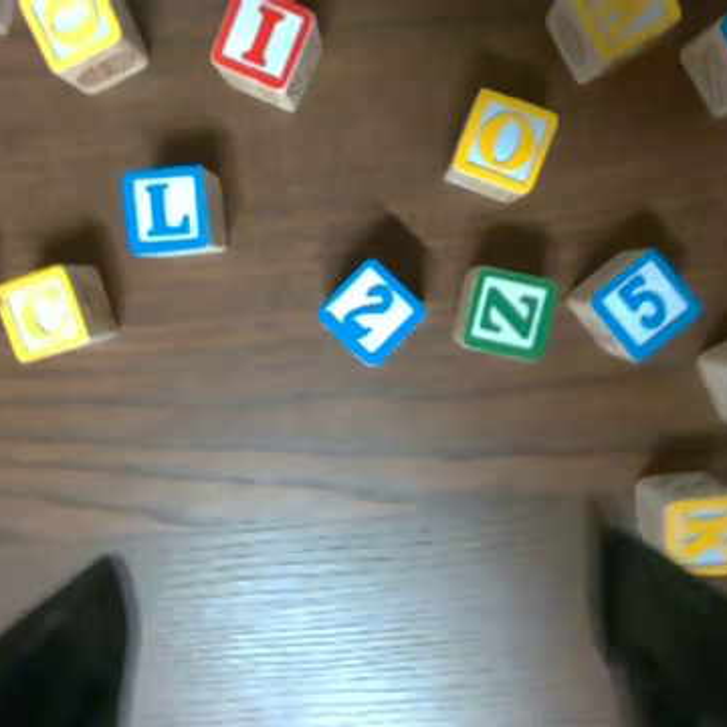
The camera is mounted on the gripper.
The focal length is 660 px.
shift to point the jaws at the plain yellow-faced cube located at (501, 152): Right: 5.4 centimetres / up: 4.2 centimetres.
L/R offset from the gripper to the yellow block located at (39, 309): Left: 11.6 centimetres.
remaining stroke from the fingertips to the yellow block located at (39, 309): 15.8 centimetres.
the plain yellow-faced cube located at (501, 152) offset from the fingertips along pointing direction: 16.9 centimetres.
